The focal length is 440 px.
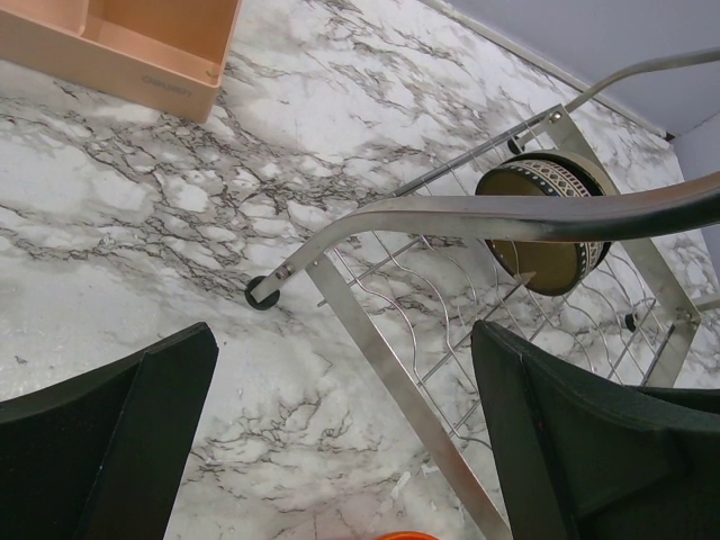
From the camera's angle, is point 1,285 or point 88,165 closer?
point 1,285

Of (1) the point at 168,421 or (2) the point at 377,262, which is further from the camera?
(2) the point at 377,262

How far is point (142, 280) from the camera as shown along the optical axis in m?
0.275

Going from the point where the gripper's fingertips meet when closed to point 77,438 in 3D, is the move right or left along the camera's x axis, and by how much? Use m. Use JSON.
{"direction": "left", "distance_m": 0.043}

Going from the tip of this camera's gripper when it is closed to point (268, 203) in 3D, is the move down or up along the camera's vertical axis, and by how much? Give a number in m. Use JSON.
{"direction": "up", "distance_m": 0.074}

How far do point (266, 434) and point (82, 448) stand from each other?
21.6 cm

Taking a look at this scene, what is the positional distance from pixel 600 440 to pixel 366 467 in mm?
264

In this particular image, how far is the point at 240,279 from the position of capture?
1.008ft

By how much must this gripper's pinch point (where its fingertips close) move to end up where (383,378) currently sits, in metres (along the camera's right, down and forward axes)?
(0.019, 0.046, 0.130)

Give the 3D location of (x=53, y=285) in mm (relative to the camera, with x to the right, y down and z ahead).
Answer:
(-178, 5, 250)

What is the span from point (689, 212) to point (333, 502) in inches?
10.41

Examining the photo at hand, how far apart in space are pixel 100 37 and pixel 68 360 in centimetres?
22.9

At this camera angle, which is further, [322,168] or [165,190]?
[322,168]

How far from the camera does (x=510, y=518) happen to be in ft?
0.372

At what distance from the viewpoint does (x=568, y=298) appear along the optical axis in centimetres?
49.5

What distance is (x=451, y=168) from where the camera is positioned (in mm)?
456

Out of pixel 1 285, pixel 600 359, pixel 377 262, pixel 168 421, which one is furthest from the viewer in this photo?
pixel 600 359

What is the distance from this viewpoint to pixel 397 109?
1.476 feet

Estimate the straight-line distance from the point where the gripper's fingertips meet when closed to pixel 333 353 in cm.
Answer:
18.0

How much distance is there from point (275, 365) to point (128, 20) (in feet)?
0.884

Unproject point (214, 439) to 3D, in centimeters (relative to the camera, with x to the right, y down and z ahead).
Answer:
(-9.1, 9.9, 26.6)

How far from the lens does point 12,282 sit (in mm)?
240

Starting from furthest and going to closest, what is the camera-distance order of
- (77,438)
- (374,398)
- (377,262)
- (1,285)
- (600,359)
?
(600,359), (377,262), (374,398), (1,285), (77,438)

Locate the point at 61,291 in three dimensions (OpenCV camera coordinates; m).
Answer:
(-0.174, 0.009, 0.251)

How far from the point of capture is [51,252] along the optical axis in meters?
0.254

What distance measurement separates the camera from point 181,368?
121mm

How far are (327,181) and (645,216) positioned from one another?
286mm
